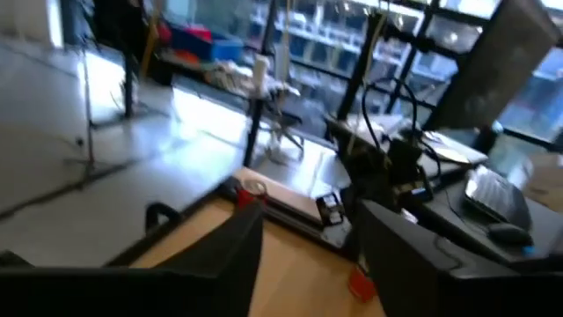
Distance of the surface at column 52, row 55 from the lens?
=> 371.9 cm.
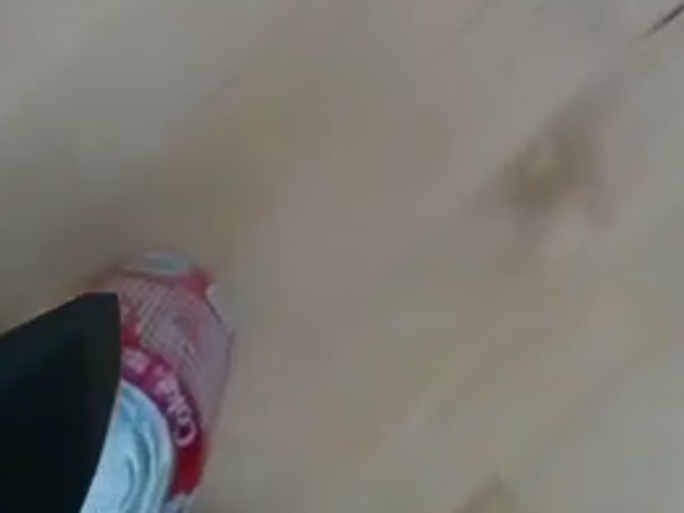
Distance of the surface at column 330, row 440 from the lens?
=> 35.0 cm.
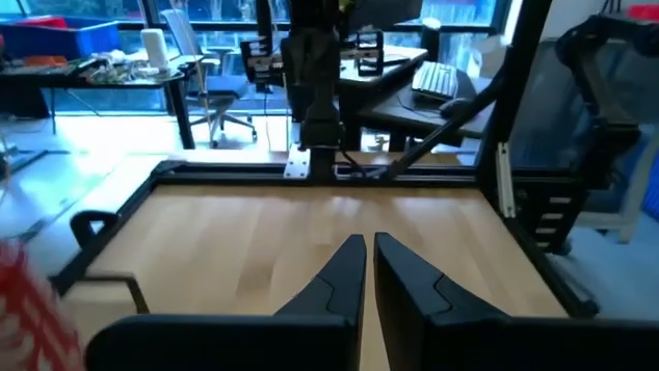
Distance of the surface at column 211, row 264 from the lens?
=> 53.7 cm.
